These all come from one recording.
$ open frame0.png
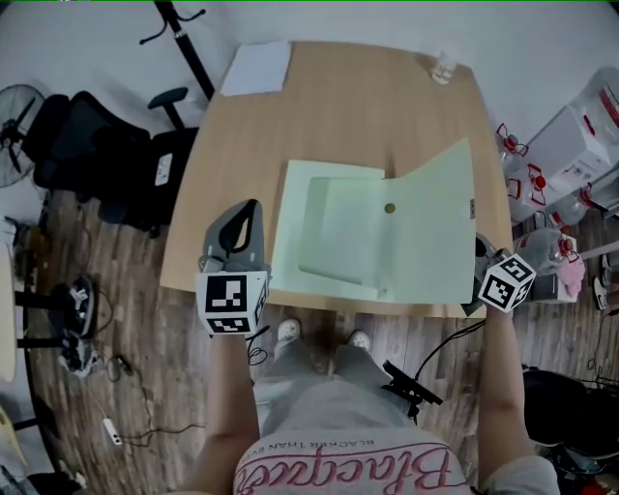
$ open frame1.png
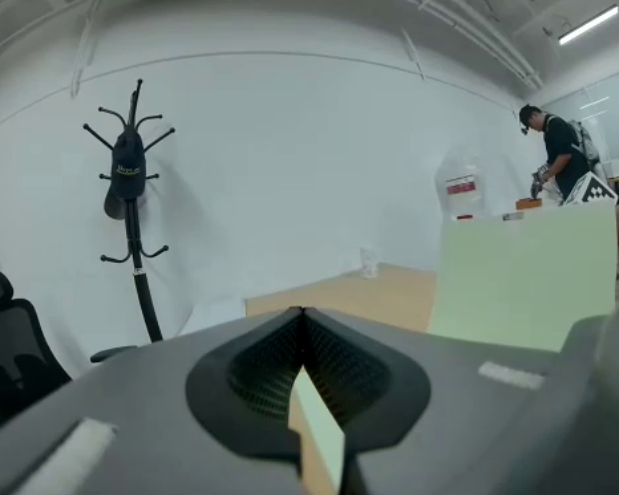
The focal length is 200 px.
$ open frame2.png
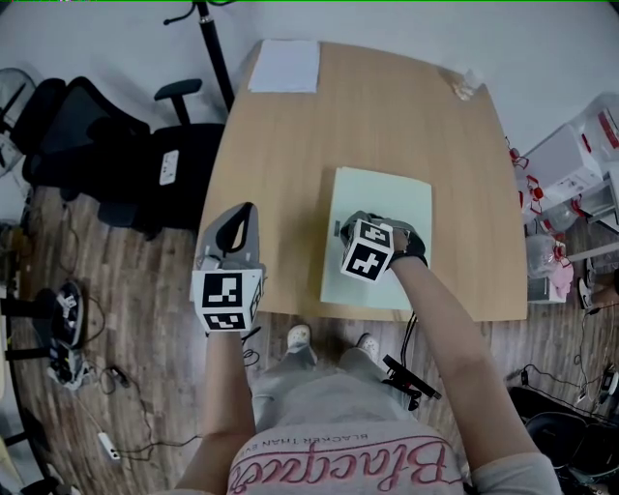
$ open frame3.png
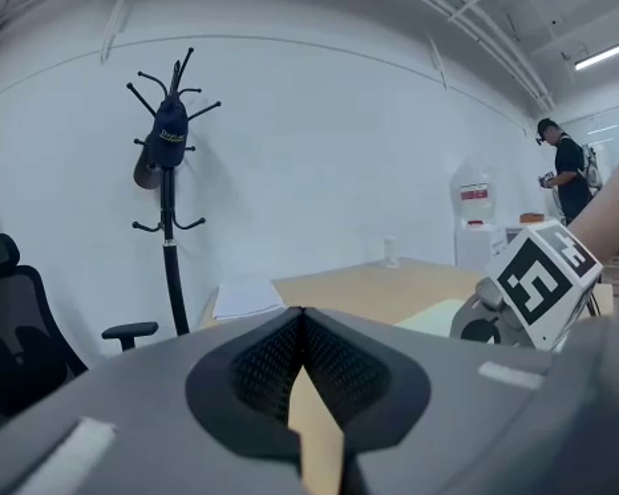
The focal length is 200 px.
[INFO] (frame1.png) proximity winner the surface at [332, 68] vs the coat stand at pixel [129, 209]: The coat stand at pixel [129, 209]
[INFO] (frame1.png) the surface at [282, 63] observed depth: 0.858m
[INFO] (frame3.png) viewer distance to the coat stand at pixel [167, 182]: 0.576m
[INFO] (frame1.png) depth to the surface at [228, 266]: 0.870m
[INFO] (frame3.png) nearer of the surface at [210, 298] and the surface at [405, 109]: The surface at [210, 298]
